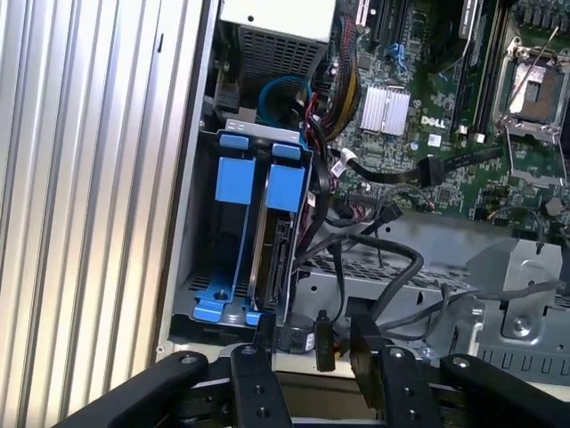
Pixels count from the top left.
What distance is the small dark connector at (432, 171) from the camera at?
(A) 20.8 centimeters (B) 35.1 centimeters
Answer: (B)
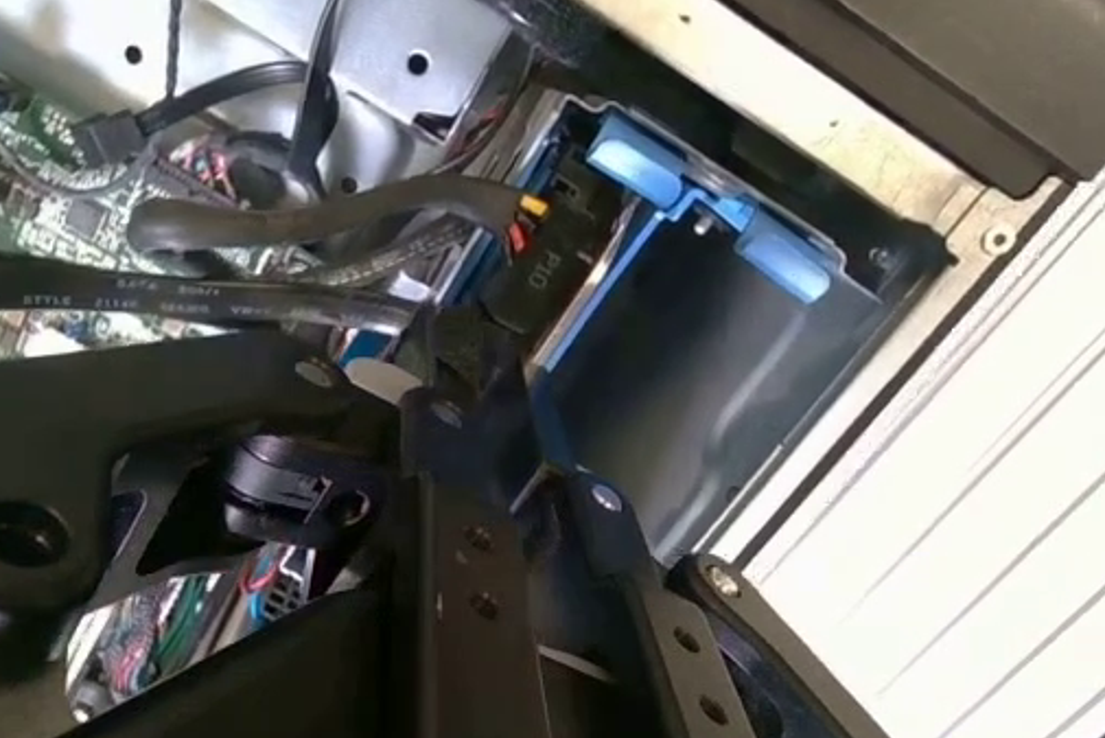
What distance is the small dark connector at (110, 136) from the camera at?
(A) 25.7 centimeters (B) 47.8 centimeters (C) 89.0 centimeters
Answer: (A)
